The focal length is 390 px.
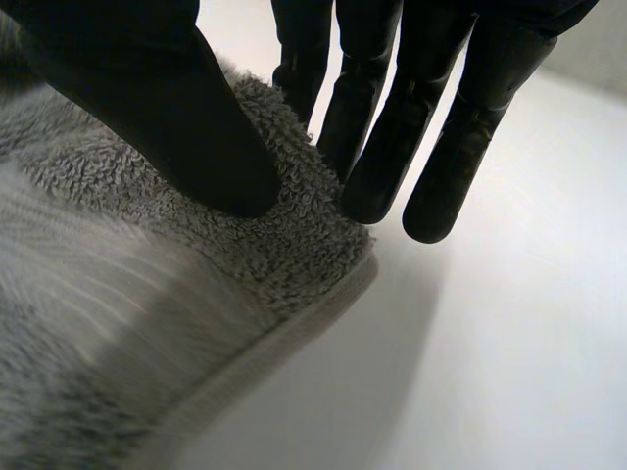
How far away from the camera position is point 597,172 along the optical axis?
419 mm

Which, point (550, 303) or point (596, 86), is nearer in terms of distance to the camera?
point (550, 303)

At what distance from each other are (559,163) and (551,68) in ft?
0.845

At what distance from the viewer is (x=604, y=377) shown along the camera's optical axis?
0.284 metres

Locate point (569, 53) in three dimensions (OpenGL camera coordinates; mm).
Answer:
(382, 263, -563)

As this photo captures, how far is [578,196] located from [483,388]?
242 mm

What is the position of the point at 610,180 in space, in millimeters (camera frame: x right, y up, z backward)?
(325, 55, -413)

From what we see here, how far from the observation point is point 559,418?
0.262 m

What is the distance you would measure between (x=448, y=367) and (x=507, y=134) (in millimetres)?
297

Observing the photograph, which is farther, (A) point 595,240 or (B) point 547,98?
(B) point 547,98

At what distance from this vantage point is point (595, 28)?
1.761 ft

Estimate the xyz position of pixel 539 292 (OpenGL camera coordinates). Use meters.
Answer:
(0.189, -0.050, -0.316)

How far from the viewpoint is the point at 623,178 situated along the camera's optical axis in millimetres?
419

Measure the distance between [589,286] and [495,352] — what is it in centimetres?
11.8

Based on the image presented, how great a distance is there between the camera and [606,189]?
40.1 cm

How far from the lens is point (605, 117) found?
512 mm

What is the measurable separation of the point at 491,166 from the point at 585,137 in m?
0.172

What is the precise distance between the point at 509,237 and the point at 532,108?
0.819 ft

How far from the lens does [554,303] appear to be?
1.025 feet

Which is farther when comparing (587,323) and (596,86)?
(596,86)

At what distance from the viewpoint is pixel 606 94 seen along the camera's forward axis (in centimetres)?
55.7
